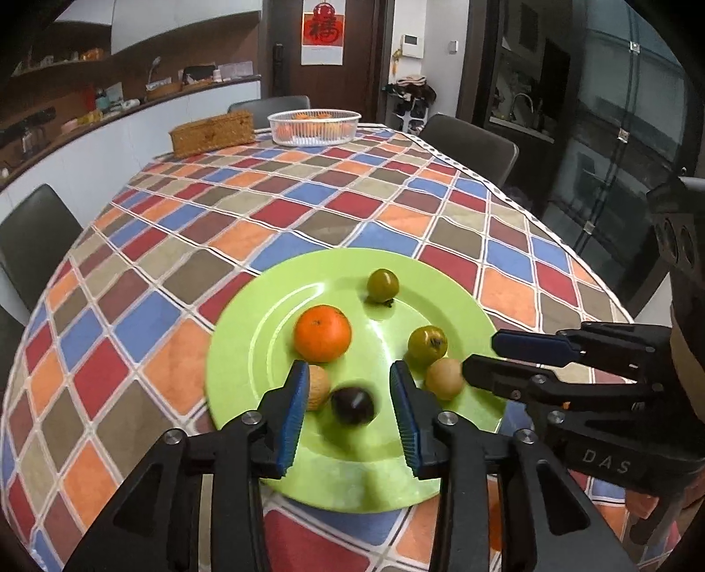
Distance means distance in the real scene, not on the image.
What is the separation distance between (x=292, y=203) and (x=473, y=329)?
0.298 meters

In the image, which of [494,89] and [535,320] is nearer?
[535,320]

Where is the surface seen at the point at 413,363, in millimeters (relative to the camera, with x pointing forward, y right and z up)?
(195, 48, -48)

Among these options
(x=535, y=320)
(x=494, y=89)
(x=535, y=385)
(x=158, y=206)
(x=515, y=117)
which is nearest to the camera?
(x=535, y=385)

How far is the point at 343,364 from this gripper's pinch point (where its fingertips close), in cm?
6.5

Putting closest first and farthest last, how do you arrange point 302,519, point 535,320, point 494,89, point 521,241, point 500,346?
point 302,519 → point 500,346 → point 535,320 → point 521,241 → point 494,89

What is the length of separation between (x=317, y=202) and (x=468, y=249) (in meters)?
0.222

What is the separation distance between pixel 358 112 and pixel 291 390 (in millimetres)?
2485

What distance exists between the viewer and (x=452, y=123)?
616 millimetres

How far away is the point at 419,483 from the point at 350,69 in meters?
2.505

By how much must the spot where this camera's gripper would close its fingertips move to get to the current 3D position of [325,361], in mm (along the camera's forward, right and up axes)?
(49, -16, -7)

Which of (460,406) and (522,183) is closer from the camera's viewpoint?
(460,406)

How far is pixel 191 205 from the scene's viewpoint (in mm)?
379

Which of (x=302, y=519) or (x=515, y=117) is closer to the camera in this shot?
(x=302, y=519)

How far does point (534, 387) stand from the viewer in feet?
0.302

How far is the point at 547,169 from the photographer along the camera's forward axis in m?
1.011

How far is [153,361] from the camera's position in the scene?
18.4cm

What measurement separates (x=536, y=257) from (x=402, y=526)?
14.70 inches

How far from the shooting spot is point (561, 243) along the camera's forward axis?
0.355 metres

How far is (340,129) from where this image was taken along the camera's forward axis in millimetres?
622

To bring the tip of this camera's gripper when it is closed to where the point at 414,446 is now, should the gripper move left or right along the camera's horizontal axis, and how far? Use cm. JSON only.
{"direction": "right", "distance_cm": 1.9}

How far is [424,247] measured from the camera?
1.019 feet

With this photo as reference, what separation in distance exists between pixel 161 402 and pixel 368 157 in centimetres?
59.7

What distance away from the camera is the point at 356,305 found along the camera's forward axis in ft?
0.764

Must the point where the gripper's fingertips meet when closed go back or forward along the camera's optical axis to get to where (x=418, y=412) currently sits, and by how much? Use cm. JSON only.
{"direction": "back", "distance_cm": 4.7}

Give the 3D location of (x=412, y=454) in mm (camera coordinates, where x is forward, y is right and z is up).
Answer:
(72, 19, -48)

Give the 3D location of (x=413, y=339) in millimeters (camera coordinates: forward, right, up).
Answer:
(189, 45, -29)
